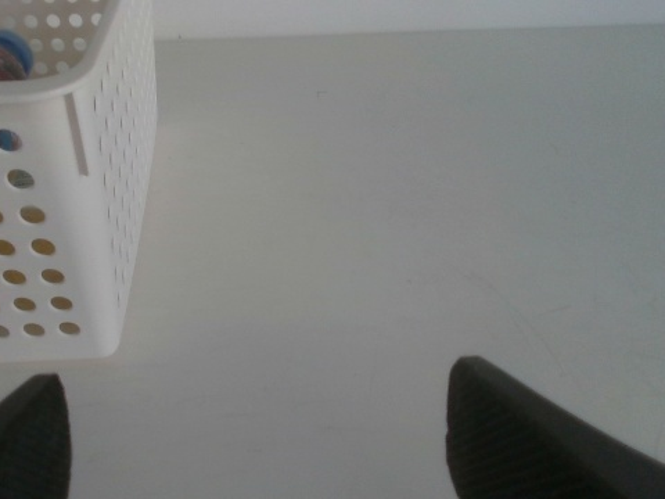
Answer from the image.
wrist camera vertical offset from the gripper's centerline to the blue cap
=> Up 5.3 cm.
How far ahead along the tool axis is the blue cap from the TCP?
=> 32.6 cm.
Is the blue cap positioned to the left or right of the gripper in this frame?
=> Left.
